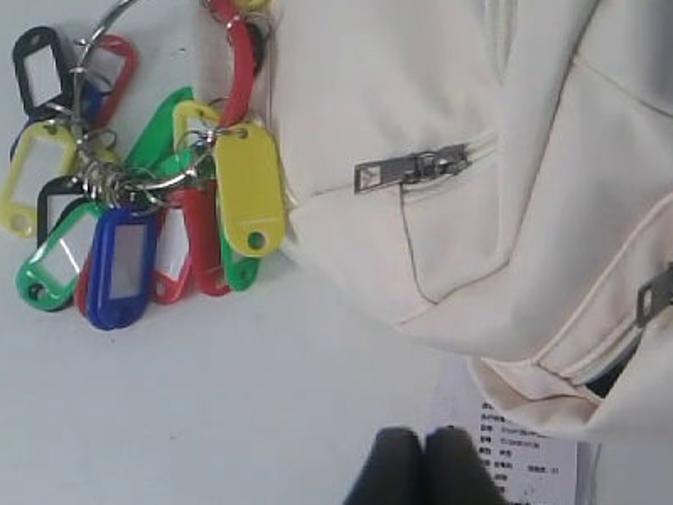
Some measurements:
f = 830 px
what depth is the tags at pixel <154, 205> at
Measure in m.
0.327 m
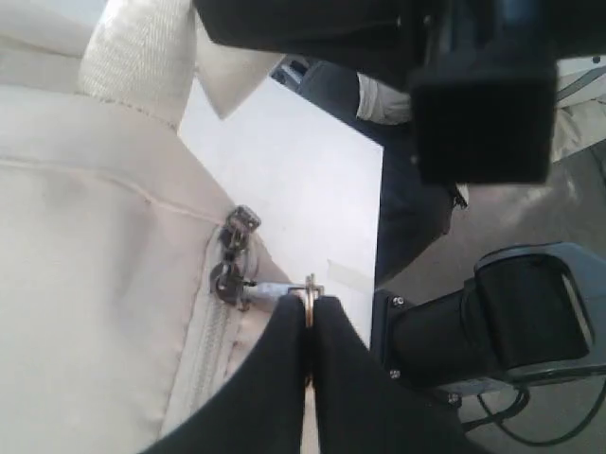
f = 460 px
what depth is point <31, 280> at
Measure in m.
0.136 m
